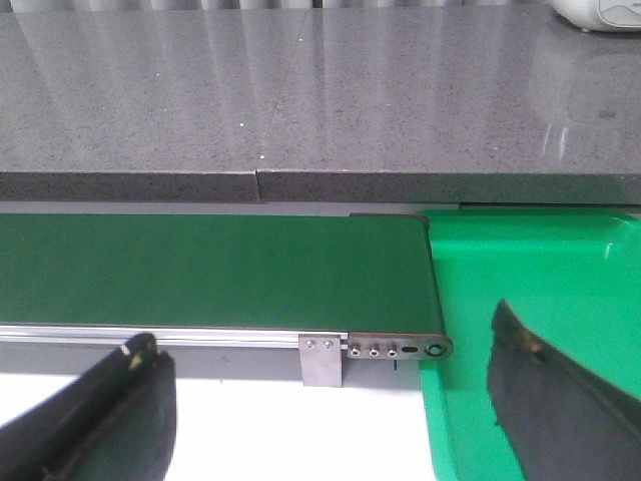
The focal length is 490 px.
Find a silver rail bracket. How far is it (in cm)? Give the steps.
Position in the image: (322, 363)
Endpoints: (301, 361), (341, 359)
Span in the image = sqrt((341 - 301)**2 + (361 - 359)**2) = 40 px
Real span ~ 3.3 cm
Distance = focal length * real span / span in the image = 490 * 3.3 / 40 = 40.4 cm
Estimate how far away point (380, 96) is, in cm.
66.8
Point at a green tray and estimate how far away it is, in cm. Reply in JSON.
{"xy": [564, 268], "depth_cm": 53.2}
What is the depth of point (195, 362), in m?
0.456
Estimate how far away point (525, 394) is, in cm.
9.7
